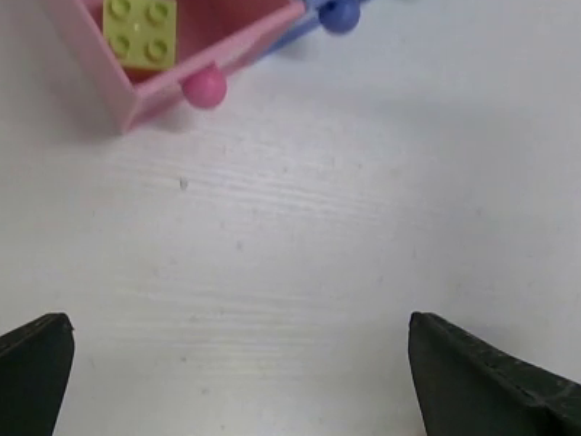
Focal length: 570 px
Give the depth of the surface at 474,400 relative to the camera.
105mm
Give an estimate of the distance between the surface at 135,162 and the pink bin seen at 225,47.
85mm
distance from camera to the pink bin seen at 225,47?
208mm
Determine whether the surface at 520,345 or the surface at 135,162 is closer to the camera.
the surface at 135,162
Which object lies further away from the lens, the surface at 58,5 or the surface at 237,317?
the surface at 237,317
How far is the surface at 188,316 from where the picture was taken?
273mm
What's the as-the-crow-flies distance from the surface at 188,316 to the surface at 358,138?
129mm
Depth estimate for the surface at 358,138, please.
310mm
